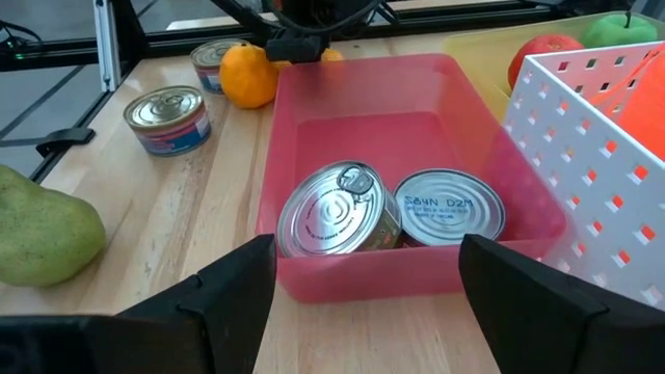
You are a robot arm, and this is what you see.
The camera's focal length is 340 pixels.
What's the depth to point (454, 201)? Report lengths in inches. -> 10.1 inches
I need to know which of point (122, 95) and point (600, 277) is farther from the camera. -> Point (122, 95)
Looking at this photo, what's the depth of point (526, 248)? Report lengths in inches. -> 7.7 inches
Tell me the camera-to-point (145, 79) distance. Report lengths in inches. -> 20.9 inches
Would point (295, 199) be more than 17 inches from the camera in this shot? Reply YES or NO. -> NO
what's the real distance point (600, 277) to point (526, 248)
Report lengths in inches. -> 1.5 inches
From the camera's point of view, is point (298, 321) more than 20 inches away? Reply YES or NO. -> NO
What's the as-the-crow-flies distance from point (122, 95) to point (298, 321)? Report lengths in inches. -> 18.0 inches
